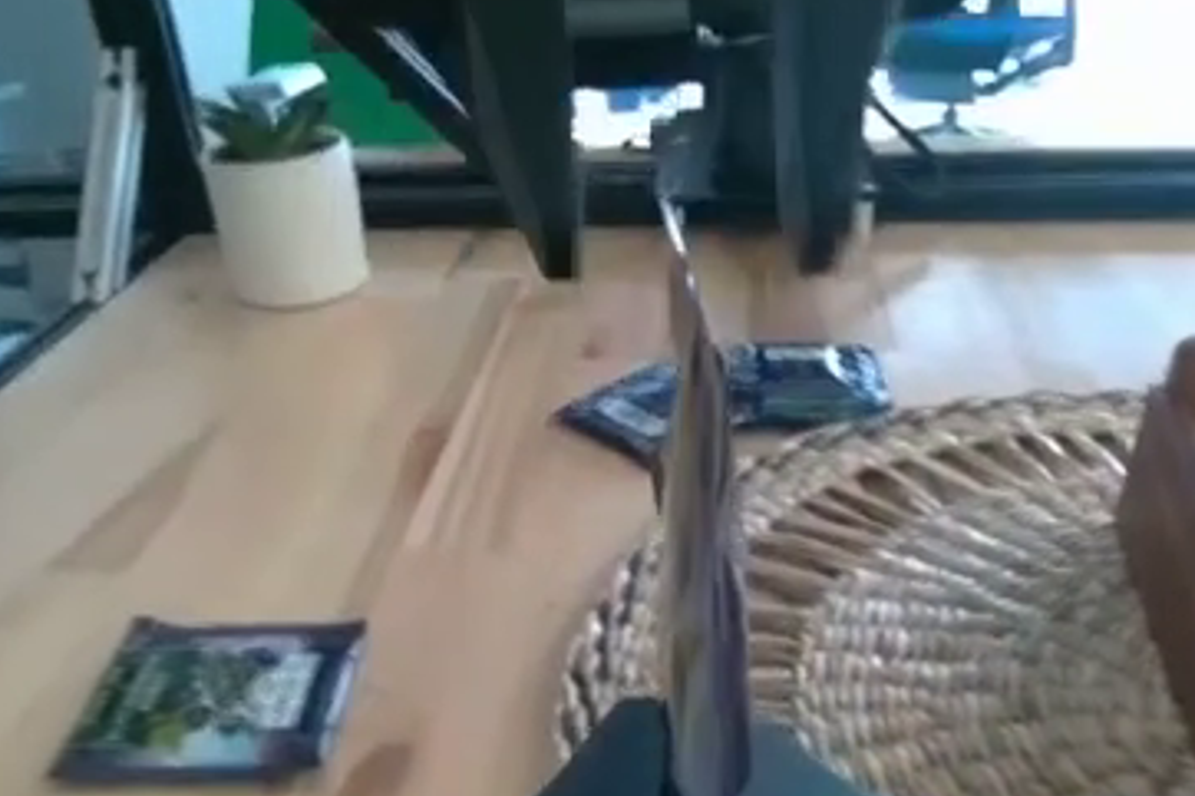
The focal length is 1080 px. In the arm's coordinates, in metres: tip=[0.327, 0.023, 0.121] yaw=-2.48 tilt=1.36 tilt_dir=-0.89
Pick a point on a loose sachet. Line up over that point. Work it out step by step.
Loose sachet: at (219, 695)
Going straight down, the gripper lands: below the picture
Offset right in the picture ≈ -0.127 m
Offset up in the picture ≈ 0.159 m
Picture right, in the arm's axes = (cos(yaw), sin(yaw)) = (cos(-2.48), sin(-2.48)) = (-0.789, -0.614)
Picture up, in the arm's axes = (-sin(yaw), cos(yaw)) = (0.614, -0.789)
Move = offset right × picture right + offset up × picture up = -0.127 × (-0.789, -0.614) + 0.159 × (0.614, -0.789) = (0.198, -0.047) m
Target = tip + move = (0.327, 0.023) + (0.198, -0.047) = (0.525, -0.024) m
Distance to move = √(0.198² + (-0.047)²) = 0.204 m
Lined up before the move (within 0.02 m)? 0.204 ≥ 0.02, so no
